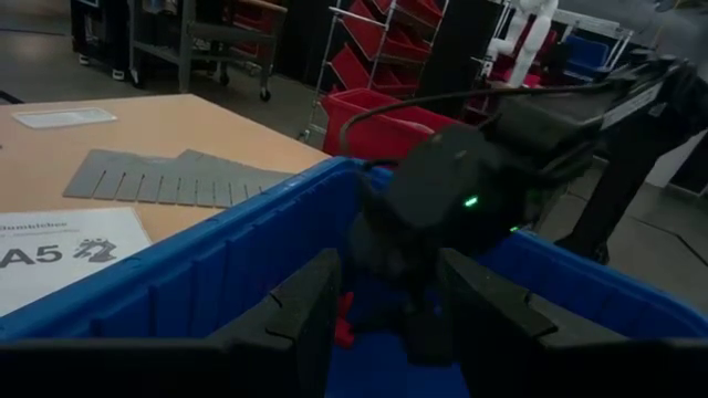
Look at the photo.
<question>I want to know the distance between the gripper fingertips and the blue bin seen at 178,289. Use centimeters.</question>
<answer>17.0 centimeters</answer>
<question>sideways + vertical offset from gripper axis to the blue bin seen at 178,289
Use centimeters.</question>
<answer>12.2 centimeters to the left; 7.2 centimeters down</answer>
